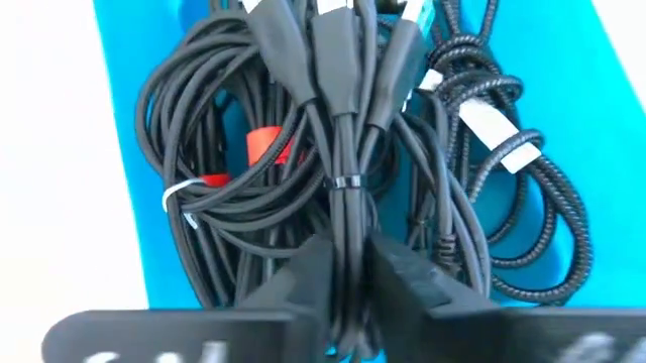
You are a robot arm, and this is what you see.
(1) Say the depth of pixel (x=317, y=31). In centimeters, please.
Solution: 9.7 centimeters
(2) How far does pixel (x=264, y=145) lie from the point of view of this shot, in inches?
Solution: 5.0 inches
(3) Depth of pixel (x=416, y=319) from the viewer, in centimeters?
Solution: 6.4 centimeters
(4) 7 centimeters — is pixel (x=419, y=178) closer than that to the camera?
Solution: no
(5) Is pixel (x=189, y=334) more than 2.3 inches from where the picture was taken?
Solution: no
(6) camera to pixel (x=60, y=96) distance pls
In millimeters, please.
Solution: 219 millimeters
